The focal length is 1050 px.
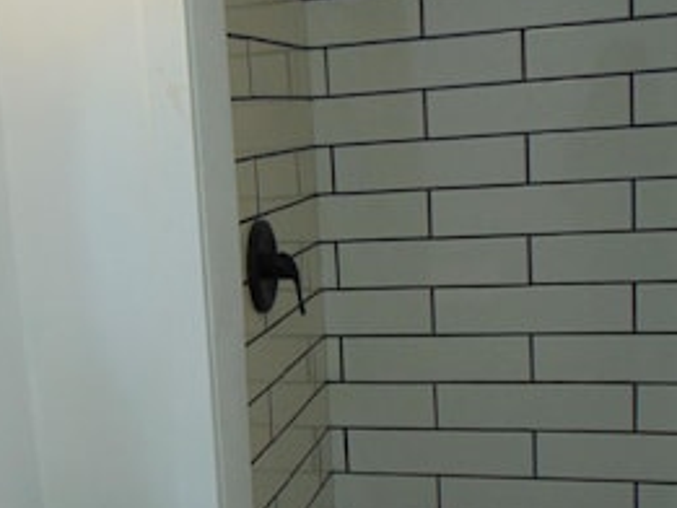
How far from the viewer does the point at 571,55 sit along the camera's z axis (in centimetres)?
217

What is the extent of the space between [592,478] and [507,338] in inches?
13.2

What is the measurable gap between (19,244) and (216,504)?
1.54 ft

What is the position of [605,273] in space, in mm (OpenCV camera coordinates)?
(513, 43, 2206)

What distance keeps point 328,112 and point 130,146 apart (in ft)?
2.86

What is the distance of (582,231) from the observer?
2.20m

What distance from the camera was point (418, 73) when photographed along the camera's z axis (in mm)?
2212

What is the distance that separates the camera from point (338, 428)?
91.4 inches

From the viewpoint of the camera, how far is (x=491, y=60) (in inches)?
86.1

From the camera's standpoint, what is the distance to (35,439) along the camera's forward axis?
1503 millimetres

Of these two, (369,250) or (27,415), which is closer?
(27,415)

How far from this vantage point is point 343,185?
2.26 m

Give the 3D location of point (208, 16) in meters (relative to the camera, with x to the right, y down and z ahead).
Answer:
(-0.18, -0.32, 1.46)

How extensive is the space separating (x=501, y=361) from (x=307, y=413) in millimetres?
420

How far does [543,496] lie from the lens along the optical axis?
228cm

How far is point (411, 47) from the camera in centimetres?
221

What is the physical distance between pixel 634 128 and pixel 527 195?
226 mm

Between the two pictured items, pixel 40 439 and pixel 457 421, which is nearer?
pixel 40 439

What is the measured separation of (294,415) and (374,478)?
1.23 ft

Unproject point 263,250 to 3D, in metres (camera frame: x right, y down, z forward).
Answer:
(-0.13, -0.01, 1.83)
